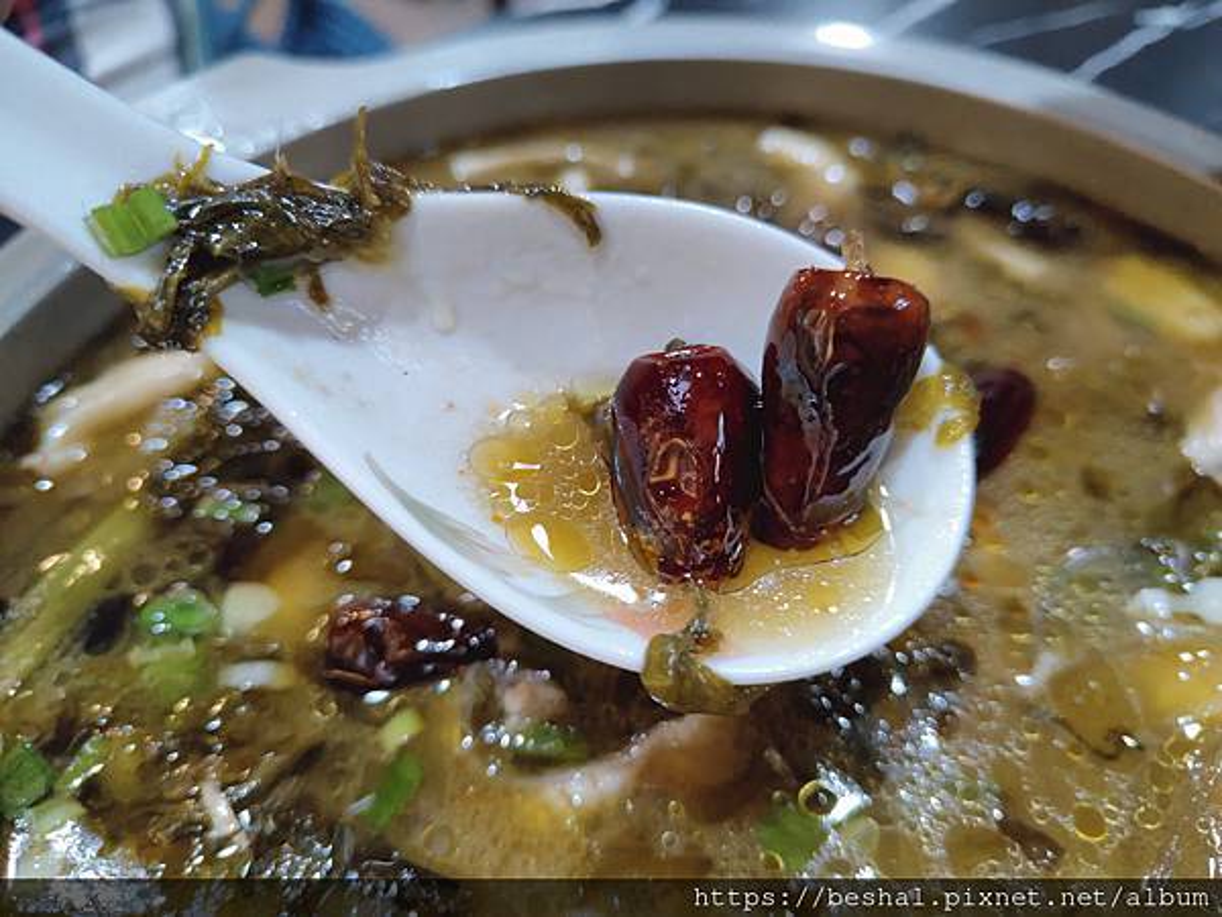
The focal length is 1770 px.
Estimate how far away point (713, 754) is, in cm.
15.8
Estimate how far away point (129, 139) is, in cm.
16.6
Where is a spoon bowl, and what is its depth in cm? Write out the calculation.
Position in the image: (542, 341)
Edges: (231, 292), (964, 518)
Apparent span = sqrt((964 - 231)^2 + (518 - 292)^2) = 767 px
Real span ≈ 7.4 cm
Distance = focal length * real span / apparent span = 1770 * 7.4 / 767 = 17.1 cm
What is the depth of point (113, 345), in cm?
19.1
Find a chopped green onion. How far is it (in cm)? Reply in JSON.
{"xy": [133, 223], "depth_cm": 16.2}
